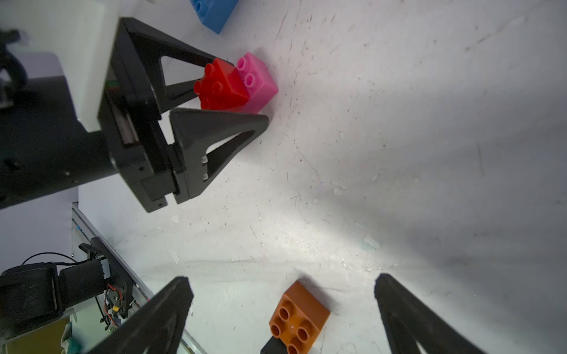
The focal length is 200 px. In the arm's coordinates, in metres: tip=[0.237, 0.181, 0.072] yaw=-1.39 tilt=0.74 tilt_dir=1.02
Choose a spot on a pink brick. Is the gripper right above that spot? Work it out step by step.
Pink brick: pixel (251, 67)
Spot straight below the gripper: (327, 248)
Gap right in the picture: about -0.056 m
Gap up in the picture: about 0.130 m
Picture right, in the arm's axes = (cos(yaw), sin(yaw)) = (cos(-1.39), sin(-1.39)) = (0.180, -0.984)
Picture up, in the arm's axes = (-sin(yaw), cos(yaw)) = (0.984, 0.180)
Move = gap right * picture right + gap up * picture up = -0.056 * (0.180, -0.984) + 0.130 * (0.984, 0.180) = (0.118, 0.079) m
Target = tip + move = (0.237, 0.181) + (0.118, 0.079) = (0.355, 0.260) m
Distance to move = sqrt(0.118^2 + 0.079^2) = 0.142 m
Lined up (within 0.02 m)? 0.142 >= 0.02, so no
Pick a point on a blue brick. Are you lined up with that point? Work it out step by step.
Blue brick: pixel (213, 11)
Spot straight below the gripper: (327, 248)
Gap right in the picture: about -0.105 m
Gap up in the picture: about 0.193 m
Picture right, in the arm's axes = (cos(yaw), sin(yaw)) = (cos(-1.39), sin(-1.39)) = (0.180, -0.984)
Picture up, in the arm's axes = (-sin(yaw), cos(yaw)) = (0.984, 0.180)
Move = gap right * picture right + gap up * picture up = -0.105 * (0.180, -0.984) + 0.193 * (0.984, 0.180) = (0.171, 0.138) m
Target = tip + move = (0.237, 0.181) + (0.171, 0.138) = (0.408, 0.319) m
Distance to move = sqrt(0.171^2 + 0.138^2) = 0.220 m
Lined up (within 0.02 m)? 0.220 >= 0.02, so no
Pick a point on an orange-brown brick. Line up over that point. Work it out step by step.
Orange-brown brick: pixel (300, 316)
Spot straight below the gripper: (327, 248)
Gap right in the picture: about -0.014 m
Gap up in the picture: about -0.041 m
Picture right, in the arm's axes = (cos(yaw), sin(yaw)) = (cos(-1.39), sin(-1.39)) = (0.180, -0.984)
Picture up, in the arm's axes = (-sin(yaw), cos(yaw)) = (0.984, 0.180)
Move = gap right * picture right + gap up * picture up = -0.014 * (0.180, -0.984) + (-0.041) * (0.984, 0.180) = (-0.043, 0.006) m
Target = tip + move = (0.237, 0.181) + (-0.043, 0.006) = (0.194, 0.187) m
Distance to move = sqrt((-0.043)^2 + 0.006^2) = 0.043 m
Already lined up (within 0.02 m)? 0.043 >= 0.02, so no
